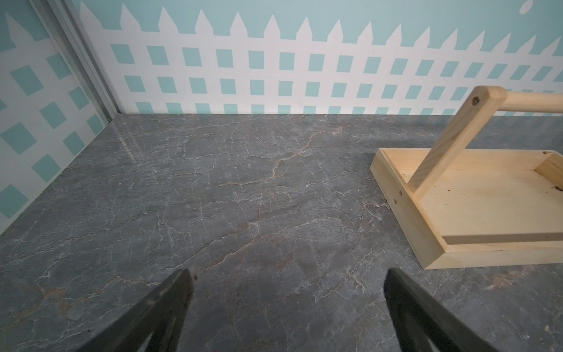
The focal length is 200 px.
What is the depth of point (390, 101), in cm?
46.6
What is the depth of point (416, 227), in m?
0.216
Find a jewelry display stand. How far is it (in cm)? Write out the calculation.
Pixel: (503, 255)
Edge pixels: (466, 99), (466, 267)
Apparent size = 267 − 99 = 168 px
Actual size ≈ 15.8 cm
Distance = focal length × actual size / apparent size = 200 × 15.8 / 168 = 18.8 cm
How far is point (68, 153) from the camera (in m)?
0.320
